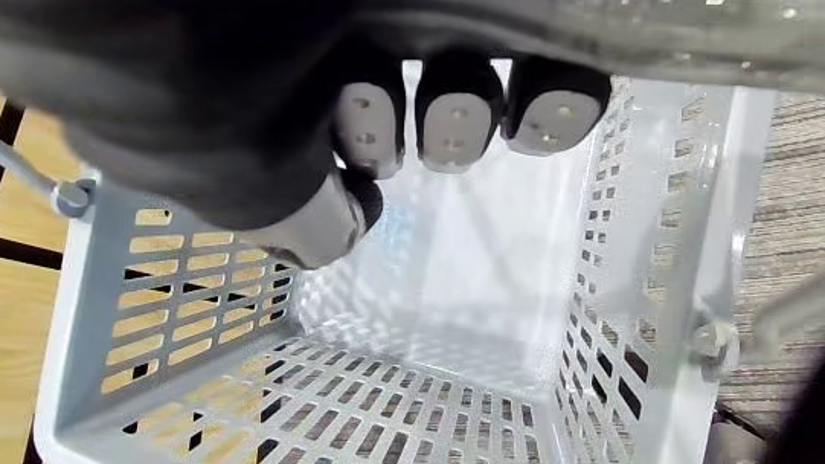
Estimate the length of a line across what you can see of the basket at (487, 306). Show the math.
Actual size ≈ 26.3 cm
Edge pixels: (57, 305), (731, 307)
Apparent size = √((731 − 57)² + (307 − 305)²) = 674 px
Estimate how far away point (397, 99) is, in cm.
8.7
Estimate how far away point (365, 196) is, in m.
0.115
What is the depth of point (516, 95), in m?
0.091
